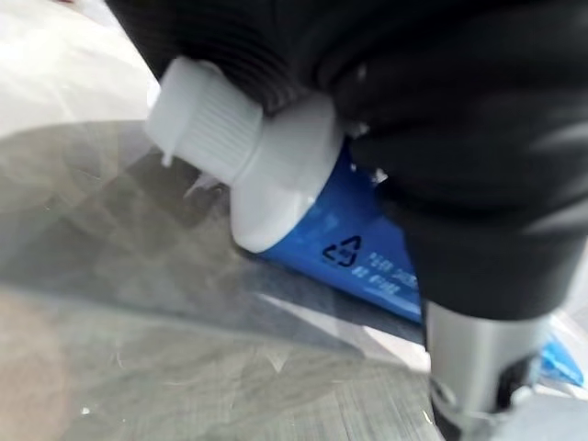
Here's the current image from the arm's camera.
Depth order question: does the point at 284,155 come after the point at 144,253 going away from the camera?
No.

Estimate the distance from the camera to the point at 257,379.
9.1 cm.

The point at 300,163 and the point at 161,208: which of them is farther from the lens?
The point at 161,208.

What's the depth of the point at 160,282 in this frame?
9.7 cm.

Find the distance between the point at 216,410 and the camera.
7.7 cm.

